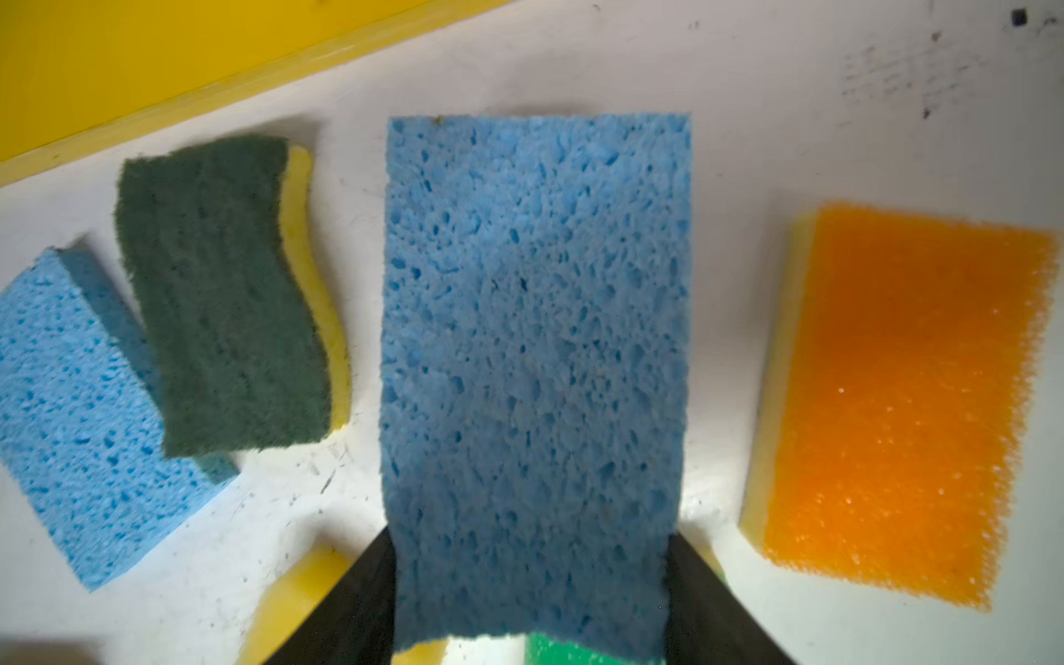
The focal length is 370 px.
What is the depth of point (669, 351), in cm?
8.6
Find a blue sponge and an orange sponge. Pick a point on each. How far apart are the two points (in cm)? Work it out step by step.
Blue sponge: at (537, 213), depth ≈ 9.0 cm
Orange sponge: at (914, 301), depth ≈ 12.0 cm
Difference across the image ≈ 12.3 cm
Depth difference = 12.0 − 9.0 = 3.0 cm
Distance = √(difference across the image² + depth difference²) = √(12.3² + 3.0²) = 12.7 cm
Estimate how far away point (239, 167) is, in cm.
13.9
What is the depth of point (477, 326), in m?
0.088
